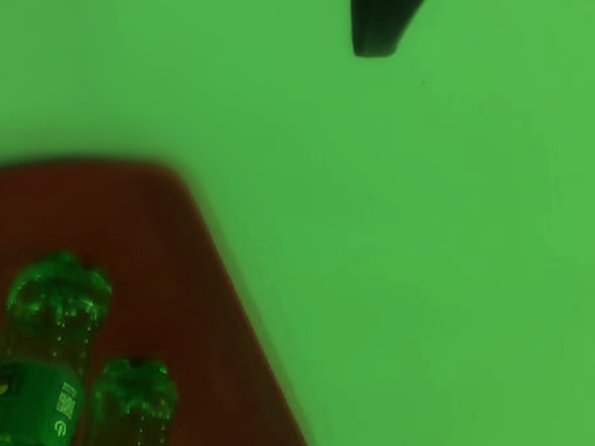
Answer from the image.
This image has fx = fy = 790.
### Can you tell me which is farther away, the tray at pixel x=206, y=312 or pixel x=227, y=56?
the tray at pixel x=206, y=312

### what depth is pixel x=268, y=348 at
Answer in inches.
23.2 inches

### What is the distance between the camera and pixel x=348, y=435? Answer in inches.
25.9 inches

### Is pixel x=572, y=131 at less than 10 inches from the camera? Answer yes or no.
no

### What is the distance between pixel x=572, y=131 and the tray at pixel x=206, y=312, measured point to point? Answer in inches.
10.7 inches

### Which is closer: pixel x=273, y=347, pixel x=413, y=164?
pixel x=413, y=164

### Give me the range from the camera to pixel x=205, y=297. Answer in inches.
21.8 inches

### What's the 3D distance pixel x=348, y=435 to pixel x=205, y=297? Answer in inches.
7.7 inches

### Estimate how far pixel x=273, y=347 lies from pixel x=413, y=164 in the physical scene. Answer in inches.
7.4 inches

